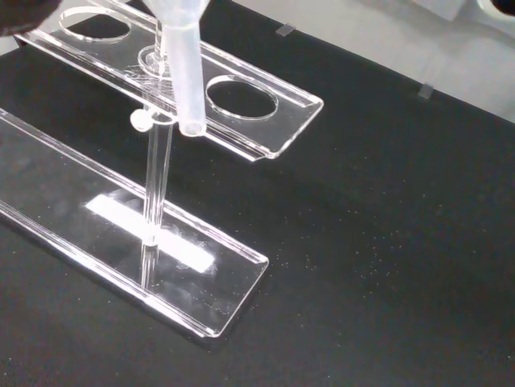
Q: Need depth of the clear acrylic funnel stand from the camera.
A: 43.1 centimetres from the camera.
